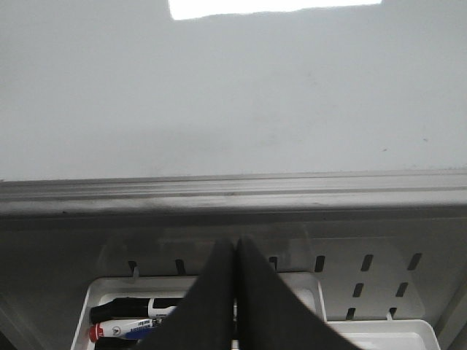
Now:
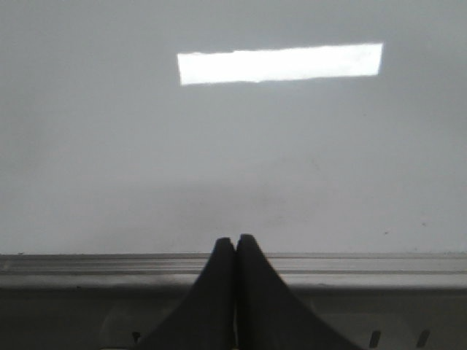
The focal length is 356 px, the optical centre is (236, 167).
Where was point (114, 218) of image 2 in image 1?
[97, 142]
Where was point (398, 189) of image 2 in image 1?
[399, 103]
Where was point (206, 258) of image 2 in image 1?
[196, 181]
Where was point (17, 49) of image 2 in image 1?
out of view
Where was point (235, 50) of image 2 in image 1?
out of view
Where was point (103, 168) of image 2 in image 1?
[80, 89]
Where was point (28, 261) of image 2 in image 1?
[10, 187]
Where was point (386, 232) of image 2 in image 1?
[384, 150]
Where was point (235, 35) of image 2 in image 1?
out of view
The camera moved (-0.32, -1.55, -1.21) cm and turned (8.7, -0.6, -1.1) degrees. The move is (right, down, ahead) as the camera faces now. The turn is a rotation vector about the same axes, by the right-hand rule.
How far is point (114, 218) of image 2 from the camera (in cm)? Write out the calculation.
In image 1: (97, 142)
Lens distortion: small
Without the rotation = (97, 142) rotated by (-8.7, 0.6, 1.1) degrees = (101, 194)
Disparity in y = 194 - 218 = -24 px
Pixels from centre = 194 - 167 = 27 px
Depth = (focal length · move down - pixels from centre · move ahead) / disparity = (356 · (-1.55) - 27 · (-1.21)) / (-24) = (-551.8 - (-32.67)) / (-24) = -519.13 / (-24) = 21.6 cm
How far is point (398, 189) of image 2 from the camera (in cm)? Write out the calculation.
In image 1: (399, 103)
Lens distortion: small
Without the rotation = (399, 103) rotated by (-8.7, 0.6, 1.1) degrees = (402, 161)
Disparity in y = 161 - 189 = -28 px
Pixels from centre = 161 - 167 = -6 px
Depth = (focal length · move down - pixels from centre · move ahead) / disparity = (356 · (-1.55) - (-6) · (-1.21)) / (-28) = (-551.8 - 7.26) / (-28) = -559.06 / (-28) = 20.0 cm
